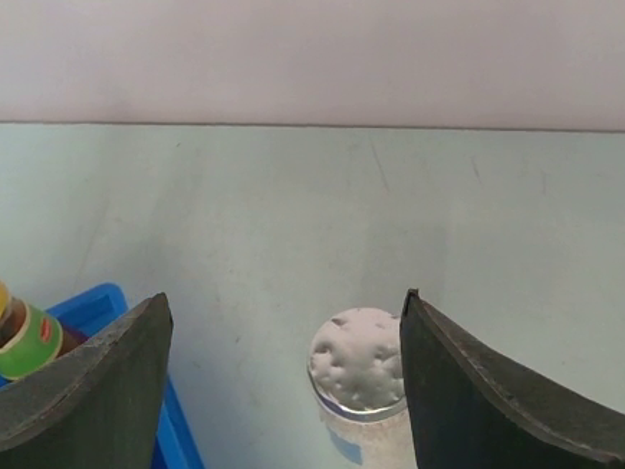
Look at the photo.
Relative to the camera, pixel 170,272 sits at a depth of 52.3 centimeters.
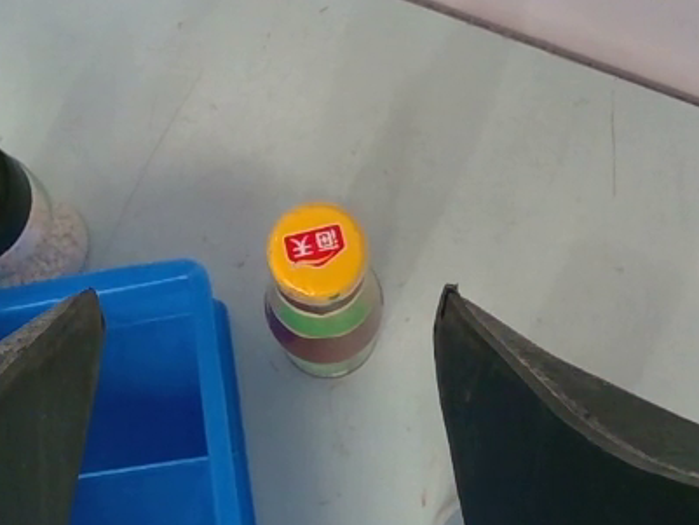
Relative to the camera, pixel 326,403 sits at a depth of 42.0 centimeters.
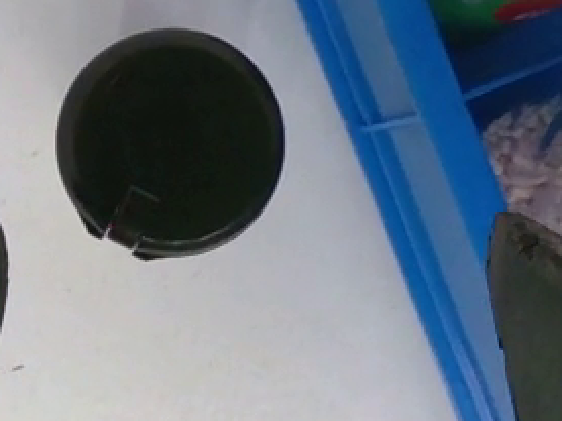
Relative to the camera, pixel 115,377 sits at a depth of 25.8 centimeters.
